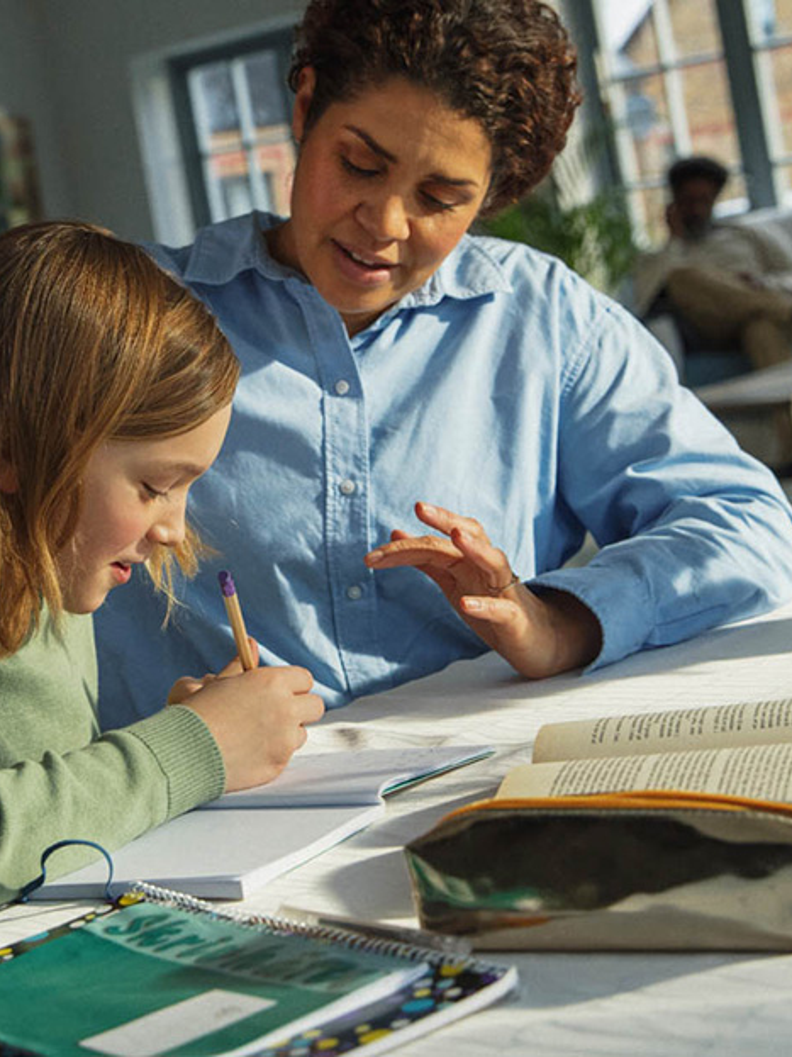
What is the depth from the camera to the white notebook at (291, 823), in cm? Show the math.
Opposite edges: (31, 899), (494, 751)
Real span parallel to the image plane: about 29.1 cm
Apparent span = sqrt((494 - 31)^2 + (899 - 751)^2) = 486 px
Focal length: about 1710 px
Distance = focal length * real span / apparent span = 1710 * 29.1 / 486 = 102.4 cm
